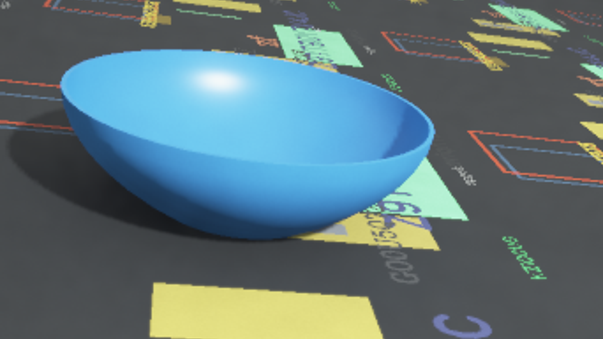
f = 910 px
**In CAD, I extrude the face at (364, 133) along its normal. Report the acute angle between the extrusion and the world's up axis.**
53°

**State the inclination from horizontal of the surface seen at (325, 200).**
60°

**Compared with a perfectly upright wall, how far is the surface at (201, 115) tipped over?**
45°

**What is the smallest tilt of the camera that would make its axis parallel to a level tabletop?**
20°

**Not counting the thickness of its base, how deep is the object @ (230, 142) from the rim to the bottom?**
3.3 centimetres

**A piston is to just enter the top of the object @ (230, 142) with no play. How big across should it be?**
11.3 centimetres

